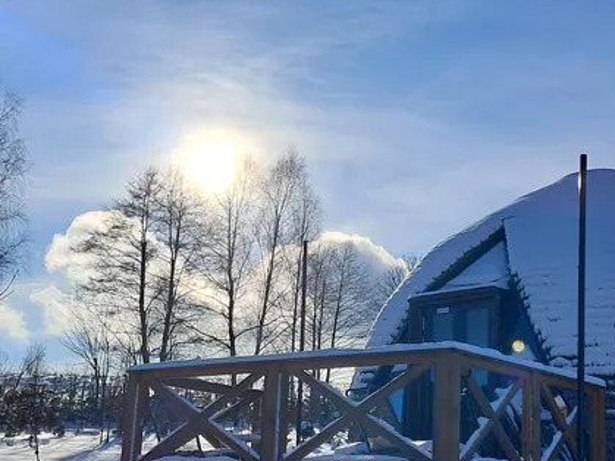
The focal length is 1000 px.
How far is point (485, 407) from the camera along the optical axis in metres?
9.21

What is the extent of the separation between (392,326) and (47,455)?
13.9 meters

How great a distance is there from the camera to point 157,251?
99.3 feet

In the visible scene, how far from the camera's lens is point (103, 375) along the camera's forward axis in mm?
41916

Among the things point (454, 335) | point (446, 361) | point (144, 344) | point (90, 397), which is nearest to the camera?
point (446, 361)

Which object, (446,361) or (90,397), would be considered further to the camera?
(90,397)

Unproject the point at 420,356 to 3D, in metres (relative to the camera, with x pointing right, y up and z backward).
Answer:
(1.03, -1.14, -9.03)

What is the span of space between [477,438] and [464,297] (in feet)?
13.7

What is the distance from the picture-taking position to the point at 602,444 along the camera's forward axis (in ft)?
35.4

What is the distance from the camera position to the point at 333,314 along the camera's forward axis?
3660 cm

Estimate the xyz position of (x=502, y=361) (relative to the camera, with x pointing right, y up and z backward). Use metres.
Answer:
(1.85, -1.24, -9.33)

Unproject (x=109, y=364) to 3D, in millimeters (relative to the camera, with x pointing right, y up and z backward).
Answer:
(-8329, -5709, -42868)

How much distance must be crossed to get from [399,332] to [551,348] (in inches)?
104

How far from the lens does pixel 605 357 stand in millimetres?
11727

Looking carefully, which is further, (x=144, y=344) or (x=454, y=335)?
(x=144, y=344)

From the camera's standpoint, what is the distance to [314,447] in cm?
964

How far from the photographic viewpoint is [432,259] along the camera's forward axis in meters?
14.3

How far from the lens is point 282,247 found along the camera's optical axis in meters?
31.4

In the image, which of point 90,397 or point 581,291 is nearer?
point 581,291

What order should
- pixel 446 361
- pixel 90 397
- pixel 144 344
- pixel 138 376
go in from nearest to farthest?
pixel 446 361
pixel 138 376
pixel 144 344
pixel 90 397

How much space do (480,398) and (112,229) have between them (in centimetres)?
2218

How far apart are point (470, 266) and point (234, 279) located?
56.2 ft

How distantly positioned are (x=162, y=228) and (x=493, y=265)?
1802cm
